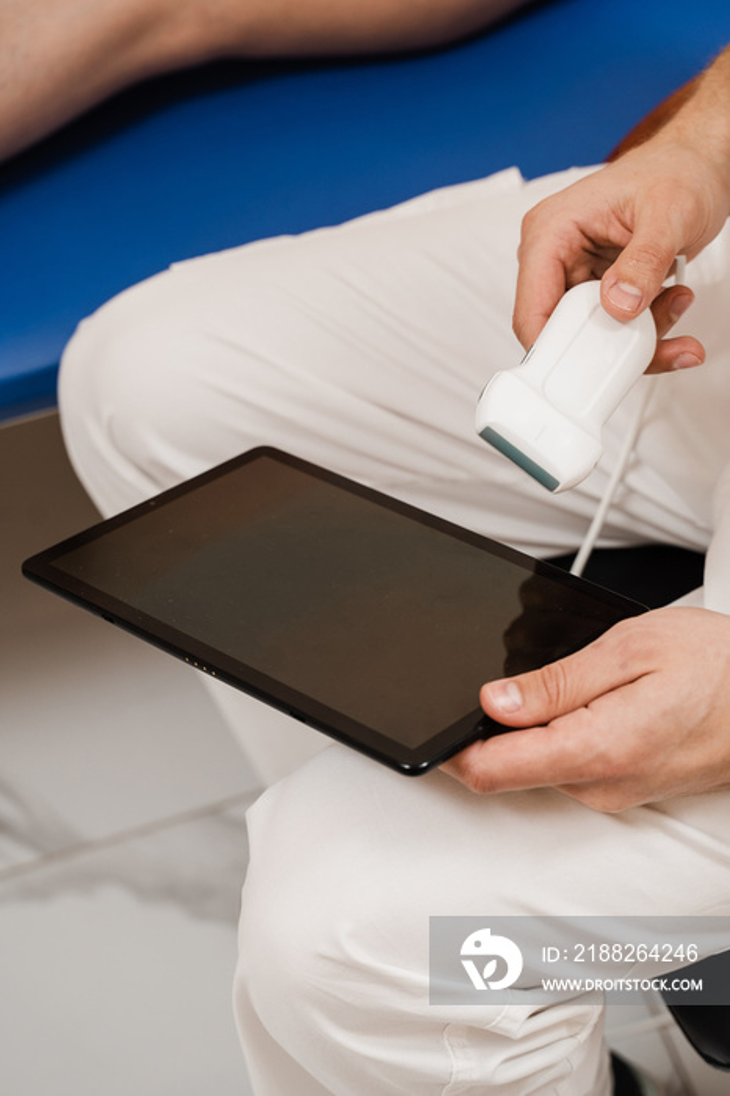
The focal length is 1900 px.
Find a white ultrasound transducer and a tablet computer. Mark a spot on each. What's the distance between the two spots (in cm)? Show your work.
White ultrasound transducer: at (566, 389), depth: about 79.4 cm
Tablet computer: at (329, 603), depth: about 80.9 cm
Difference in the image plane: about 13.4 cm
Depth difference = 80.9 - 79.4 = 1.5 cm
Straight-line distance = sqrt(difference in the image plane^2 + depth difference^2) = sqrt(13.4^2 + 1.5^2) = 13.5 cm
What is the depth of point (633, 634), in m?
0.754
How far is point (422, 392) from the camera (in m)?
0.970
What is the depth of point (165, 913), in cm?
112.0
